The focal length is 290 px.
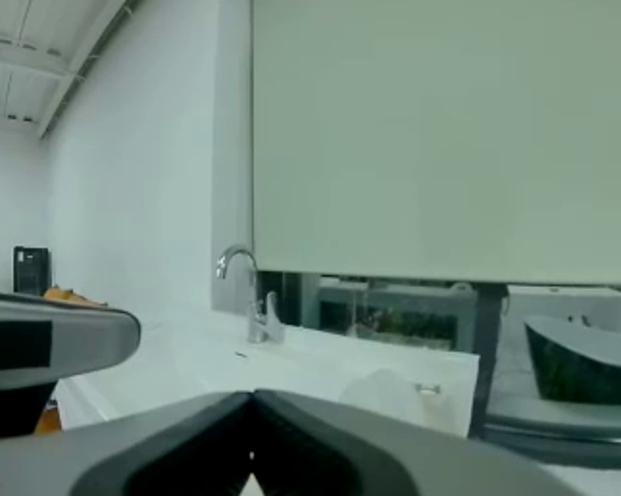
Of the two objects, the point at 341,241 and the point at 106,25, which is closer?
the point at 341,241

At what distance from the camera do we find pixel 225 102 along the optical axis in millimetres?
960

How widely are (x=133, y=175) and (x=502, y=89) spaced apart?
148.4 centimetres

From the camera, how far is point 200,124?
947 millimetres

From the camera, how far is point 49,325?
8.3cm

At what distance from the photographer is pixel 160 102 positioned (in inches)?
43.37

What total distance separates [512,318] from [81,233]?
105.00 inches

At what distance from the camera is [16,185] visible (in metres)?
2.50

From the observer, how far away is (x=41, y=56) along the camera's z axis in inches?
63.04

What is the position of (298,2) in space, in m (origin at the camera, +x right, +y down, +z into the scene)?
(-0.008, -0.934, 0.906)

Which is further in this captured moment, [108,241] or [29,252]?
[29,252]

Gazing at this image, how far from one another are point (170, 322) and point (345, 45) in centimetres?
109.3

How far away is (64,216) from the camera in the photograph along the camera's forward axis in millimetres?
2020

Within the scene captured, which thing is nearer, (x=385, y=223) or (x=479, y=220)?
(x=479, y=220)

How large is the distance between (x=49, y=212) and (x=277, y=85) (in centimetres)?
324.1

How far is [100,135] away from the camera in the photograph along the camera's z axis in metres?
1.52

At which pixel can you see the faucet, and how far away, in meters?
(256, 327), 0.723 meters

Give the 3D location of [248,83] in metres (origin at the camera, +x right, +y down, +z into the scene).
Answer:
(-0.231, -0.669, 1.052)
